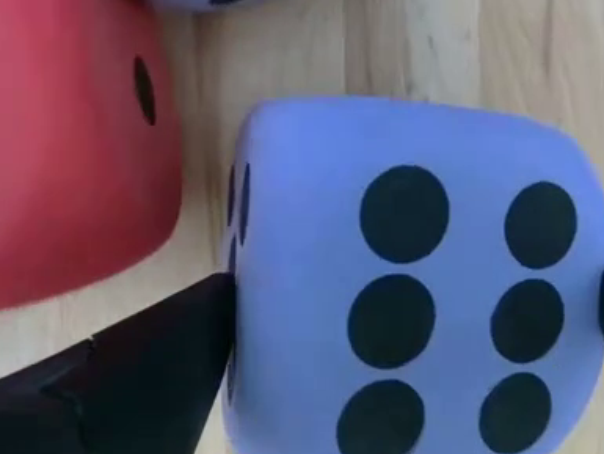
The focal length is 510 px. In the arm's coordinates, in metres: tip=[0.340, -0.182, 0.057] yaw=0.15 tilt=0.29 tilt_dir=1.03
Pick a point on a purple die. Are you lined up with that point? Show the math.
Purple die: pixel (421, 247)
Spot straight below the gripper: (415, 288)
Offset right in the image ≈ -0.001 m
Offset up in the image ≈ 0.011 m
Image right, in the arm's axes = (cos(yaw), sin(yaw)) = (cos(0.15), sin(0.15)) = (0.989, 0.149)
Image up, in the arm's axes = (-sin(yaw), cos(yaw)) = (-0.149, 0.989)
Move = offset right × image right + offset up × image up = -0.001 × (0.989, 0.149) + 0.011 × (-0.149, 0.989) = (-0.003, 0.011) m
Target = tip + move = (0.340, -0.182) + (-0.003, 0.011) = (0.337, -0.171) m
Length of the move = √((-0.003)² + 0.011²) = 0.011 m
Lined up (within 0.02 m)? 0.011 < 0.02, so yes
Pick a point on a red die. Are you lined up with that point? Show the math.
Red die: pixel (21, 123)
Spot straight below the gripper: (415, 288)
Offset right in the image ≈ -0.066 m
Offset up in the image ≈ 0.035 m
Image right, in the arm's axes = (cos(yaw), sin(yaw)) = (cos(0.15), sin(0.15)) = (0.989, 0.149)
Image up, in the arm's axes = (-sin(yaw), cos(yaw)) = (-0.149, 0.989)
Move = offset right × image right + offset up × image up = -0.066 × (0.989, 0.149) + 0.035 × (-0.149, 0.989) = (-0.070, 0.025) m
Target = tip + move = (0.340, -0.182) + (-0.070, 0.025) = (0.270, -0.157) m
Length of the move = √((-0.070)² + 0.025²) = 0.074 m
Lined up (within 0.02 m)? 0.074 ≥ 0.02, so no
